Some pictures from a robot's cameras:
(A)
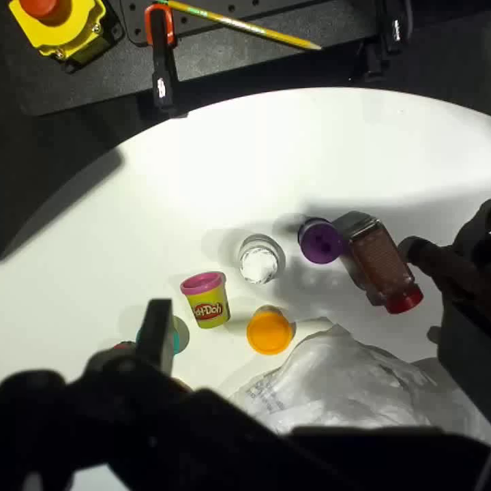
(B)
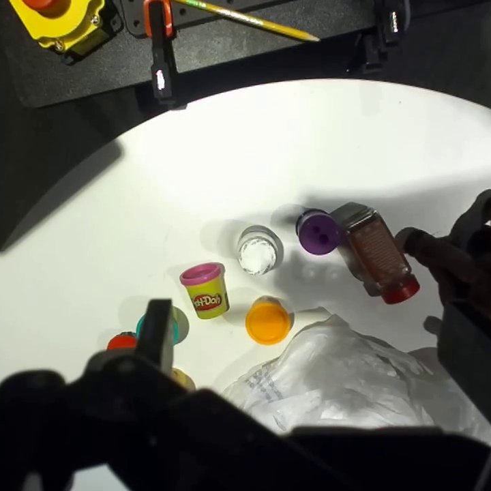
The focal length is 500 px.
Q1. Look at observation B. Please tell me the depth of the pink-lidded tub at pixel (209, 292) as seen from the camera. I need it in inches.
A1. 23.1 inches

